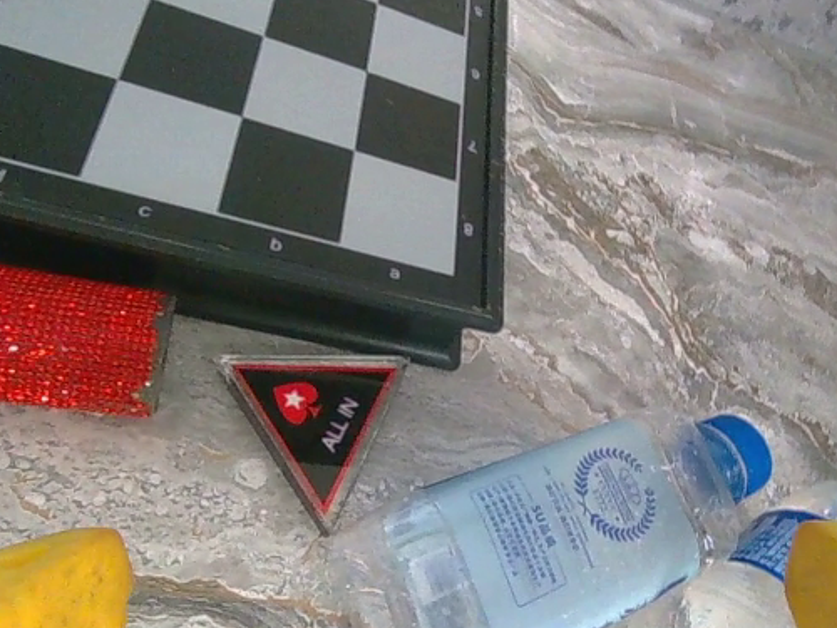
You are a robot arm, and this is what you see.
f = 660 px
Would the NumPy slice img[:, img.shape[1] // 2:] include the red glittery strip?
no

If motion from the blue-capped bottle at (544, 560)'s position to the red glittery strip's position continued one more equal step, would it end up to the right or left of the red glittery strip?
left

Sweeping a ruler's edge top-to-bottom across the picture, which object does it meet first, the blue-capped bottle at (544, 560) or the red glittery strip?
the red glittery strip

